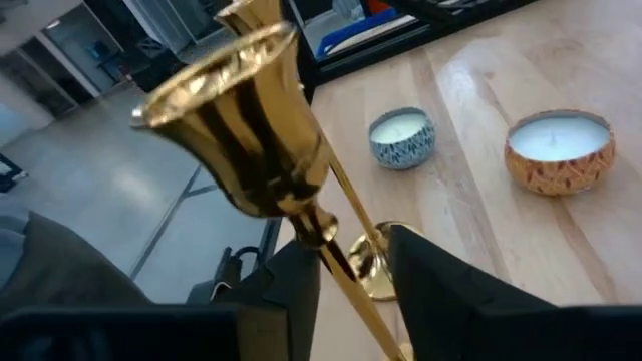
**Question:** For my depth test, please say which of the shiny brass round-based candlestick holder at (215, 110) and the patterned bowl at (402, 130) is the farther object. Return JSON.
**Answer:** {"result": "patterned bowl"}

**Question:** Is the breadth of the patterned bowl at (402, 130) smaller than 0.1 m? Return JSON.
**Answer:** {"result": true}

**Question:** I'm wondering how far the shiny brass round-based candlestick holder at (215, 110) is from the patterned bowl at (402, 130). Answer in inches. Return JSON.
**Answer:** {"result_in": 9.9}

